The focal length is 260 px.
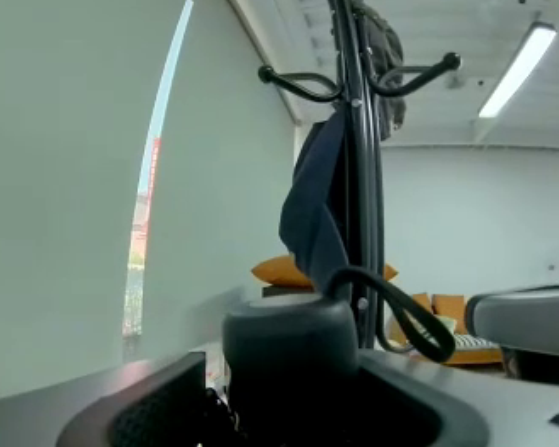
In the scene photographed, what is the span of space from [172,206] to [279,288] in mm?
481

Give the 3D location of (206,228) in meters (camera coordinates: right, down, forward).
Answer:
(-0.297, 0.020, 1.016)

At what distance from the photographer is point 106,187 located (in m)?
0.58

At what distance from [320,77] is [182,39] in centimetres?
79.5

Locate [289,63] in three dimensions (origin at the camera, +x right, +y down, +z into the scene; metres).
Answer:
(0.082, -1.230, 1.797)

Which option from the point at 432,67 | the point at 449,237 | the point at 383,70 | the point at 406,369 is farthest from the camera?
the point at 449,237

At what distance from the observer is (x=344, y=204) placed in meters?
0.29

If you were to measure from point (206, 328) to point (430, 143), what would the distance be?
332.5 centimetres

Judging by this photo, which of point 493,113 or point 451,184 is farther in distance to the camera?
point 451,184

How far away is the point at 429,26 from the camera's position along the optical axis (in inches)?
59.41

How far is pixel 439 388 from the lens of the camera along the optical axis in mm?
63

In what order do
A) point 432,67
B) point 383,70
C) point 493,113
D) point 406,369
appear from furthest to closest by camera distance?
point 493,113
point 383,70
point 432,67
point 406,369

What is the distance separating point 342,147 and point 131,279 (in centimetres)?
65.3

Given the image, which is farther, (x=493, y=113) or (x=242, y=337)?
(x=493, y=113)

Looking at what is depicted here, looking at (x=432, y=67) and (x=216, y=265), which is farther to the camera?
(x=216, y=265)

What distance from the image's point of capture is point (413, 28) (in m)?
1.56

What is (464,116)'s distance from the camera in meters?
2.51

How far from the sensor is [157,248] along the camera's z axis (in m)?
0.75

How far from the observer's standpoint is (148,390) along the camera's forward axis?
0.07m

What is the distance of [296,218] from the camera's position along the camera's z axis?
0.29 metres

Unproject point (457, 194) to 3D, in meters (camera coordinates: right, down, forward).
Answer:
(2.226, -0.376, 2.832)

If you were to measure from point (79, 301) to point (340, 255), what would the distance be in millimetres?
599

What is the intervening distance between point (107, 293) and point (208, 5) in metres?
1.28
